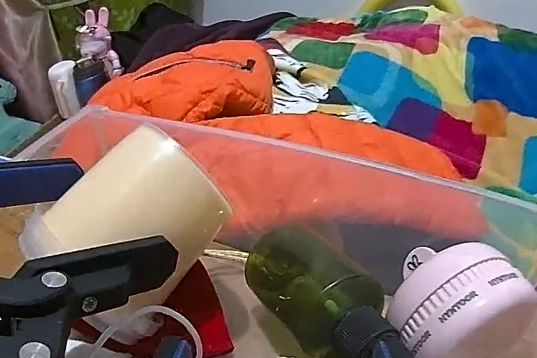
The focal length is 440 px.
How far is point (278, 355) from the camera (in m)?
0.193
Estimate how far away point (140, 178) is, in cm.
14.0
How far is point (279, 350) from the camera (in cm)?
19.5
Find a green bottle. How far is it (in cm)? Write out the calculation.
Pixel: (307, 283)
Edge pixels: (279, 319), (340, 254)
Size in the image = sqrt((340 - 279)**2 + (319 - 254)**2) = 89 px
Actual size ~ 3.6 cm
Distance from the camera = focal length * actual size / size in the image = 440 * 3.6 / 89 = 17.8 cm
